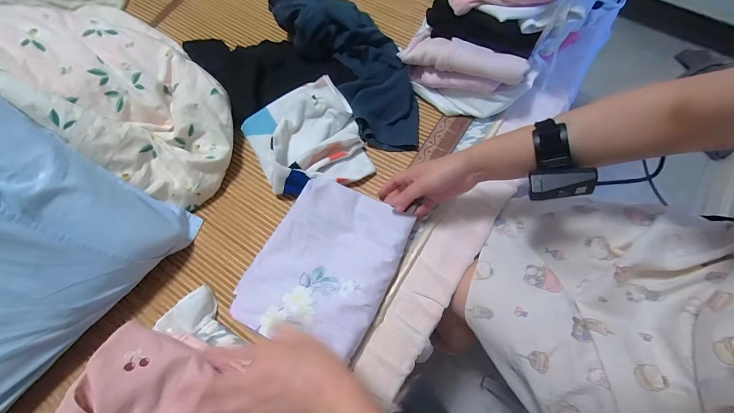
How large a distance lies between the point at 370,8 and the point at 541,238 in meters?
0.613

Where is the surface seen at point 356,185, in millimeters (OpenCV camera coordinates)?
(-18, -39, 569)

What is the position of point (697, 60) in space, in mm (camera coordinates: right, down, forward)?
(1286, -569, 1221)

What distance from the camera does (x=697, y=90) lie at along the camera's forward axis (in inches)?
12.24

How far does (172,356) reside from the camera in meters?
0.382

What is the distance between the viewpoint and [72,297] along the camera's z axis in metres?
0.433

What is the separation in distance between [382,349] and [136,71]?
0.607 meters

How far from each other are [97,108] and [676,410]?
893mm

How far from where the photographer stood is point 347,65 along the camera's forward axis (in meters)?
0.629

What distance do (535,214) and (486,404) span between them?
2.048 ft

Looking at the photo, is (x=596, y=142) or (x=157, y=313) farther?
(x=157, y=313)

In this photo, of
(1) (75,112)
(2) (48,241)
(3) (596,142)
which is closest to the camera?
(3) (596,142)

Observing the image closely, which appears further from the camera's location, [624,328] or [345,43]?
[345,43]

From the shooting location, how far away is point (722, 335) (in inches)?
13.35

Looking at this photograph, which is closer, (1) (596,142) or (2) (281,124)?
(1) (596,142)

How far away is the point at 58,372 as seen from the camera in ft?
1.589

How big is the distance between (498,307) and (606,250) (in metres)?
0.172

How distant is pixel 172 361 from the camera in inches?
14.89

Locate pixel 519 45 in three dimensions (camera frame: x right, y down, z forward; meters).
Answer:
(0.252, -0.266, 0.521)

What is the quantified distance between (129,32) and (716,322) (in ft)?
3.137

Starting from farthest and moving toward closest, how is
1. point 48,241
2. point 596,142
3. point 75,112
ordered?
point 75,112 > point 48,241 > point 596,142

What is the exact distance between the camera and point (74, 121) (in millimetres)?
456

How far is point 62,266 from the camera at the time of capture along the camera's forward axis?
0.419 metres
